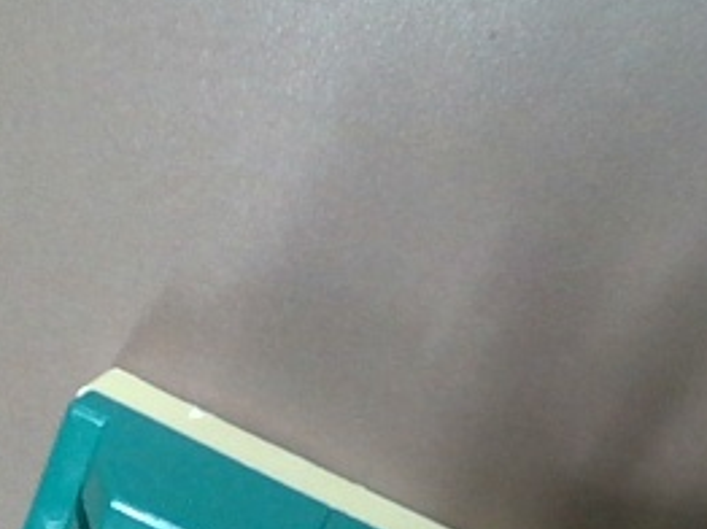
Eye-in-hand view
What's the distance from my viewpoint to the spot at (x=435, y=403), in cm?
20.0 cm
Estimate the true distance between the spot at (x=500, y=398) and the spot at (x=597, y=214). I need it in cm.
3.8 cm
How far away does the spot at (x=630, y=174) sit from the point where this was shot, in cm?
18.8 cm
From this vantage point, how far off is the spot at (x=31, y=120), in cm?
20.5 cm
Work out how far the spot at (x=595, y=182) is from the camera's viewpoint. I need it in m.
0.189 m
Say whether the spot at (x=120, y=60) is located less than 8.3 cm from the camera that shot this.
no
